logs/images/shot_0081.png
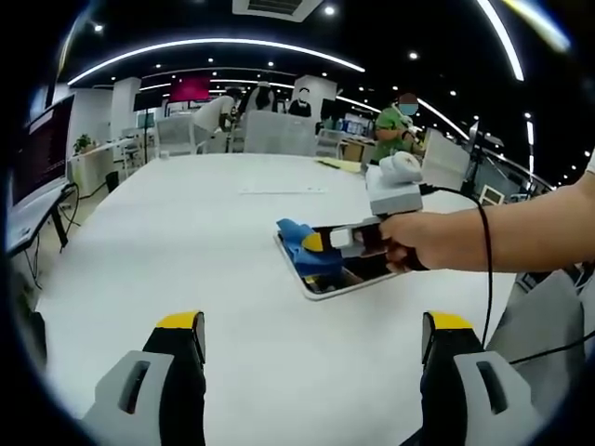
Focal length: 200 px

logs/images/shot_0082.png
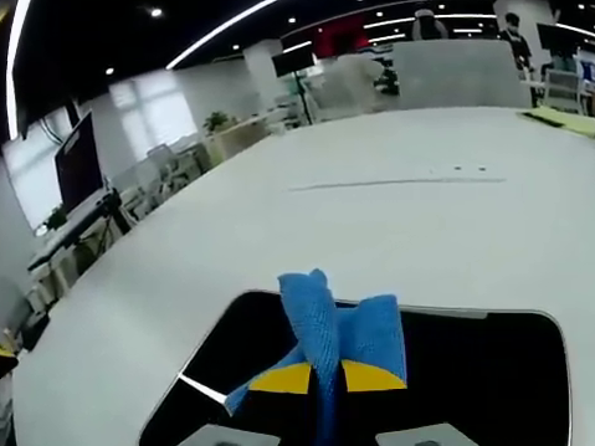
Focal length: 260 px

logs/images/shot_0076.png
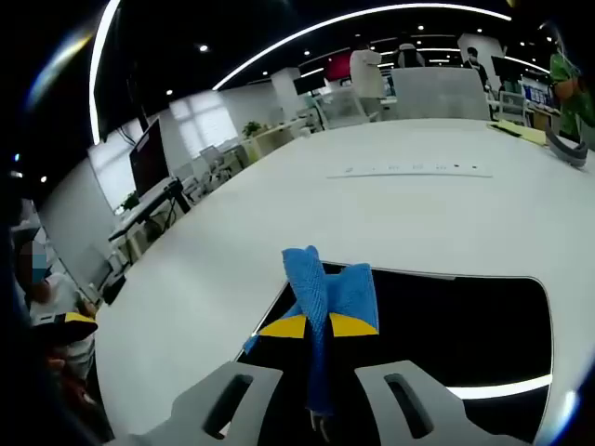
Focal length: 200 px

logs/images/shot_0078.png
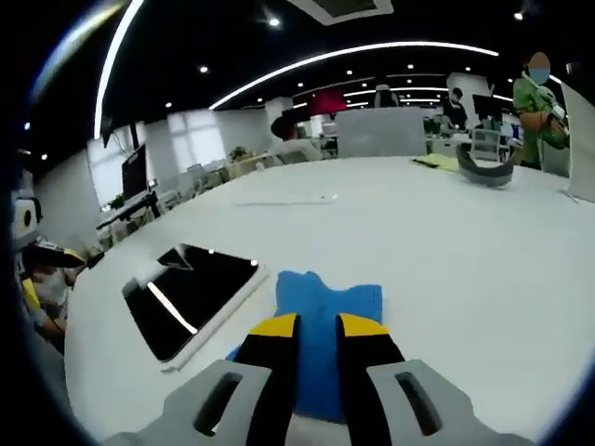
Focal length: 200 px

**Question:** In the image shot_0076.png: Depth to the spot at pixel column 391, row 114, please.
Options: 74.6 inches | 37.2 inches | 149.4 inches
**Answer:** 74.6 inches

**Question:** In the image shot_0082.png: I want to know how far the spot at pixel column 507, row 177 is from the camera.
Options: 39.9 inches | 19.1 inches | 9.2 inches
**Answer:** 9.2 inches

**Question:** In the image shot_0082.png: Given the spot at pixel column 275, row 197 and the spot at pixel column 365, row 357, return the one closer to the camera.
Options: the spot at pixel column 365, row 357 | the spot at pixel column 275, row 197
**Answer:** the spot at pixel column 365, row 357

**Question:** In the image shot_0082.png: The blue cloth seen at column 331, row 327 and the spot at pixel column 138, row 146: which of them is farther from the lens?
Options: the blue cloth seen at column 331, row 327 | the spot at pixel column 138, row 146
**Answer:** the spot at pixel column 138, row 146

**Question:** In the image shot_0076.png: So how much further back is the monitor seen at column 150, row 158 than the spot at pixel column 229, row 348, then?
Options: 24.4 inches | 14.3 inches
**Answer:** 14.3 inches

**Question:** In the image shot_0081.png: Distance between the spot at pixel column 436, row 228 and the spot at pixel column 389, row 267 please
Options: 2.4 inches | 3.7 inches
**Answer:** 3.7 inches

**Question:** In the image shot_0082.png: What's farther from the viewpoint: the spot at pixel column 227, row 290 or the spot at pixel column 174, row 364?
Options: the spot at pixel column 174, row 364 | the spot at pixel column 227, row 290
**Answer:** the spot at pixel column 227, row 290

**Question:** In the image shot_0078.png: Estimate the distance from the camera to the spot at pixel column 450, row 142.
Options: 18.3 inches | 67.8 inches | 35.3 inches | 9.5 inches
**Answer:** 67.8 inches

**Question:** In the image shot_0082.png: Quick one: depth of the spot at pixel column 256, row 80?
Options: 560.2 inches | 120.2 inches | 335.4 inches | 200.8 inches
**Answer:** 200.8 inches

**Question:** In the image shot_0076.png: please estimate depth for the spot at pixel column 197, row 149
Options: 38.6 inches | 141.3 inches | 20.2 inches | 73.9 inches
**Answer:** 141.3 inches

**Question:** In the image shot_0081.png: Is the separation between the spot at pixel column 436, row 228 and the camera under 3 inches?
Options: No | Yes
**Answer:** No

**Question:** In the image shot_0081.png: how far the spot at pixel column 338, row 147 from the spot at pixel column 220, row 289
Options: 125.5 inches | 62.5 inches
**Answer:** 125.5 inches

